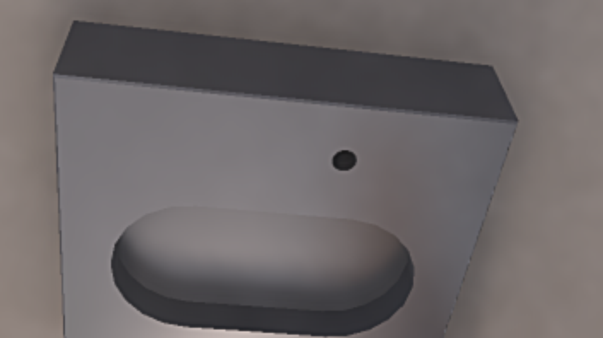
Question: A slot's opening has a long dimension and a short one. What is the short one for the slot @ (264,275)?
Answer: around 4 centimeters

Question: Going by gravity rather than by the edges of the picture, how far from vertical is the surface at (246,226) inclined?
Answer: around 90 deg

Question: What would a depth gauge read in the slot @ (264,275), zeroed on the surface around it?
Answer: around 1 centimeter

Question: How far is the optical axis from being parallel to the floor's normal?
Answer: around 34 deg

